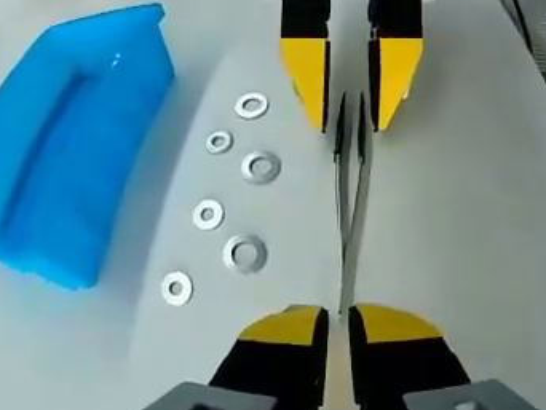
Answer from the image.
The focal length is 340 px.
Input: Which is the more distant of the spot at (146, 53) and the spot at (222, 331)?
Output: the spot at (146, 53)
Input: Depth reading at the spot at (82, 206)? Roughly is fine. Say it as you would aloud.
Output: fourteen centimetres
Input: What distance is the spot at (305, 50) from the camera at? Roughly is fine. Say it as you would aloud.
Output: thirteen centimetres
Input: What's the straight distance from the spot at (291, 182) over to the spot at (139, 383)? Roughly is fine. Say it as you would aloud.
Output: twelve centimetres
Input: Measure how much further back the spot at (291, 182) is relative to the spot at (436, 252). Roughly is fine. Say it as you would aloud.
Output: three centimetres
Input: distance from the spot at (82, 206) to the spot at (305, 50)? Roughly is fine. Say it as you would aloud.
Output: twelve centimetres
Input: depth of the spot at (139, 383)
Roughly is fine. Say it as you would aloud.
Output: thirteen centimetres
